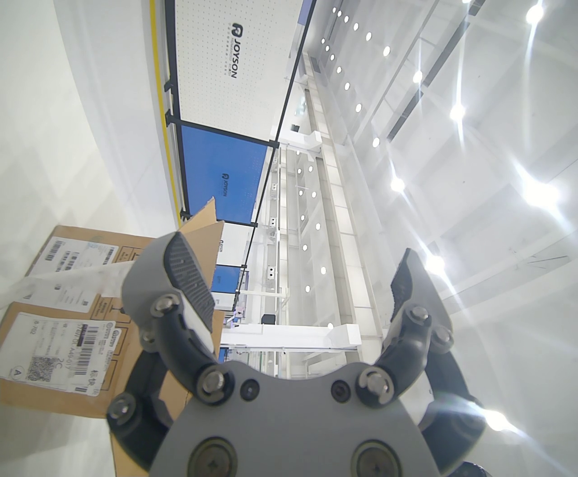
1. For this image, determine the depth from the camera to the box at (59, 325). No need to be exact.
23 centimetres or so.
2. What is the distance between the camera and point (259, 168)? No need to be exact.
About 267 centimetres from the camera.
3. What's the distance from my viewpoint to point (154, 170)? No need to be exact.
Close to 208 centimetres.
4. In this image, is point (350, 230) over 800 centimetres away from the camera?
No.
